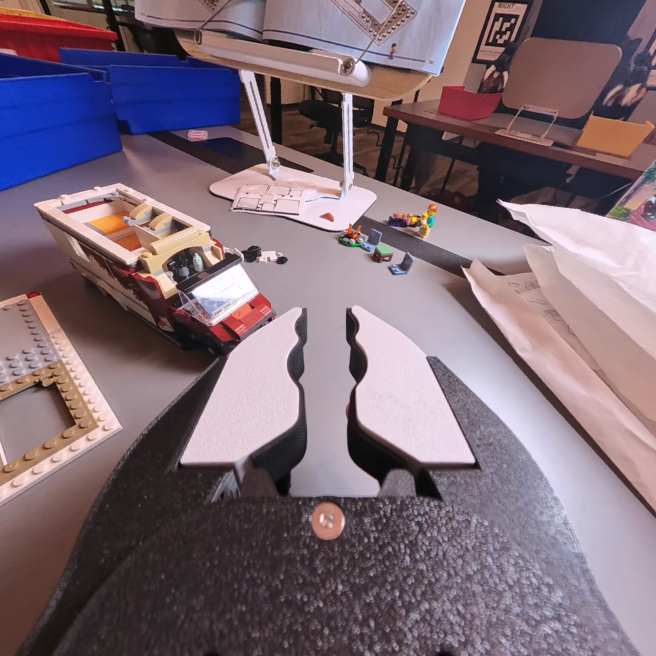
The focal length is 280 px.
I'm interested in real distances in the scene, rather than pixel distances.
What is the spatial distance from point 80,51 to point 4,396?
0.786 meters

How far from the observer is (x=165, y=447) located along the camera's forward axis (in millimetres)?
66

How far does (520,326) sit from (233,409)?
26.3 centimetres

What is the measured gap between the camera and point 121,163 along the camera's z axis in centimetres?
44.2

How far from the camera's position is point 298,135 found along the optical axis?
3427 millimetres

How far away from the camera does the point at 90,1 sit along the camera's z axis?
4.041 meters

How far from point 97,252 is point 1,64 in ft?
1.856

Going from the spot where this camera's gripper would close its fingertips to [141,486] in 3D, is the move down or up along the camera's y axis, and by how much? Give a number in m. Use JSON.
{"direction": "down", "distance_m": 0.042}

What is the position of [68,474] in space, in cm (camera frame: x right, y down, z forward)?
(-13.8, 7.8, 14.6)

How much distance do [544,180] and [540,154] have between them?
0.150 meters

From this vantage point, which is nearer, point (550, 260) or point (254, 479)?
point (254, 479)

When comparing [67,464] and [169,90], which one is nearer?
[67,464]

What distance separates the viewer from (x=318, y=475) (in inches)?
6.24

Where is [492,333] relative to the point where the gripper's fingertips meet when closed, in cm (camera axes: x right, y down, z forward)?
(15.5, 1.4, 11.3)

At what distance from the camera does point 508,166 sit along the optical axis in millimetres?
1295

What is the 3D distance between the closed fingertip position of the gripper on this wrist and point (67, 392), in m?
0.170

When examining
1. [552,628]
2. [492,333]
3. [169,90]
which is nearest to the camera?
[552,628]

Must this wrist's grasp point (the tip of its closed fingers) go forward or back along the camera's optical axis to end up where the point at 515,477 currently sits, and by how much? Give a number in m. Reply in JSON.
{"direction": "back", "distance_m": 0.084}

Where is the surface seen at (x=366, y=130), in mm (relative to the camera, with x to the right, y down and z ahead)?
(574, -2922, 4076)

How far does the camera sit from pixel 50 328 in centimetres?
20.3

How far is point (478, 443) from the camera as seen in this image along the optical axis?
6.7 centimetres

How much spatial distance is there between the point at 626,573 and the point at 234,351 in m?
0.226

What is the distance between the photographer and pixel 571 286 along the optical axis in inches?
9.67

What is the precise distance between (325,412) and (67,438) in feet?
0.480

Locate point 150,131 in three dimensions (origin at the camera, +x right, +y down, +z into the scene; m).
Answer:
(-0.362, -0.403, 0.563)

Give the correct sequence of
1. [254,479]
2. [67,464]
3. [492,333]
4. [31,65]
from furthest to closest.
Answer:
[31,65]
[492,333]
[67,464]
[254,479]

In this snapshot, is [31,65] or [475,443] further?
[31,65]
